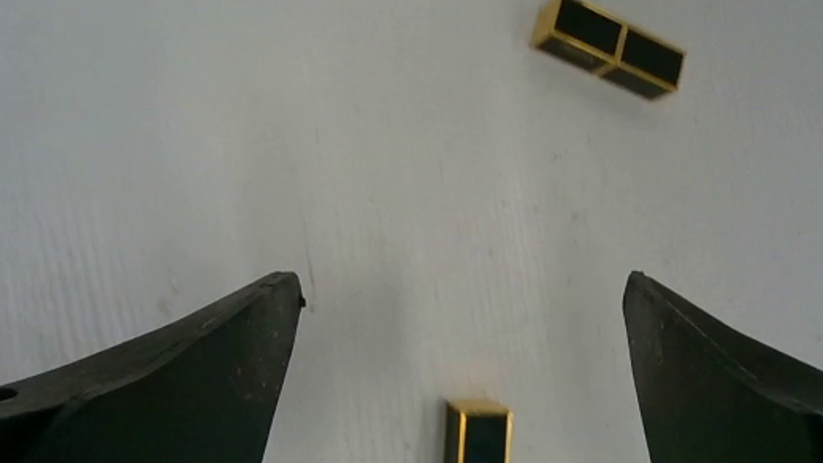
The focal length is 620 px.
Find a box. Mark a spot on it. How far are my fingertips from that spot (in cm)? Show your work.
Where the fingertips would meet: at (459, 289), depth: about 14.9 cm
Box: at (578, 32), depth: about 28.8 cm
Ahead = object depth - fingertip depth = 28.8 - 14.9 = 13.9 cm
Right of the fingertips: about 4.9 cm
Down from the fingertips: about -10.4 cm
Distance = sqrt(ahead^2 + right^2 + down^2) = sqrt(13.9^2 + 4.9^2 + (-10.4)^2) = 18.0 cm
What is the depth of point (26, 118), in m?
0.23
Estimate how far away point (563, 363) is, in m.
0.30
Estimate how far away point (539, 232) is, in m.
0.30
